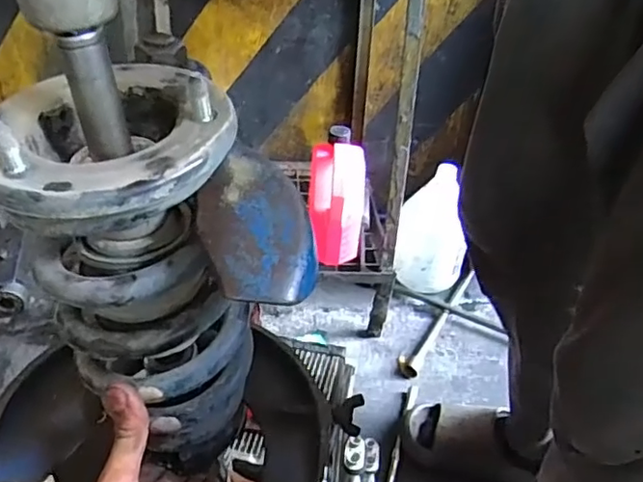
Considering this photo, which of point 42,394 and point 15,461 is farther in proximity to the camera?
point 42,394

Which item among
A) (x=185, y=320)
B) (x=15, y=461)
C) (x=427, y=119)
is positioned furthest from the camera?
(x=427, y=119)

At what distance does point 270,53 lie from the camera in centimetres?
128.5

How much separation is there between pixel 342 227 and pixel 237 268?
0.762 m

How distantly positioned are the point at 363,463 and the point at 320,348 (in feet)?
0.661

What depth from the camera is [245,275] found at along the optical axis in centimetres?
28.9

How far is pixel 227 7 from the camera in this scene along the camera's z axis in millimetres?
1215

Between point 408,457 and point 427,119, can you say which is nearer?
point 408,457

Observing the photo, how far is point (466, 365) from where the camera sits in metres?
1.148

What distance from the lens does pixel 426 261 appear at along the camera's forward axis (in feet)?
4.050

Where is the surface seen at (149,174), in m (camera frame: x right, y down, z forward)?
(-0.080, -0.031, 0.277)

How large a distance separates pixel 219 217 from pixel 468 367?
92.9cm

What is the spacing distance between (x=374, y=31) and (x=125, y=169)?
104.3 centimetres

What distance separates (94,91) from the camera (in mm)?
299

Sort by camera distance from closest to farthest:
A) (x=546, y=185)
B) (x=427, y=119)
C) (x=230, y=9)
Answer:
(x=546, y=185) < (x=230, y=9) < (x=427, y=119)

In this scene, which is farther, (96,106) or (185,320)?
(185,320)

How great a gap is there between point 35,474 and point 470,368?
89.4 centimetres

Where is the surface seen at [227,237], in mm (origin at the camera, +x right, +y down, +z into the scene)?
(-48, -2, 307)

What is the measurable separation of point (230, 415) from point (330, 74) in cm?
101.2

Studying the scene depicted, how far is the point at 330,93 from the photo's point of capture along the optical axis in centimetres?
135.4

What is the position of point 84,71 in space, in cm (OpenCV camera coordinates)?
(-11.8, -8.4, 29.2)

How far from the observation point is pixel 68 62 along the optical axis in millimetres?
287

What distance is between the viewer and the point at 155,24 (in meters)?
1.133
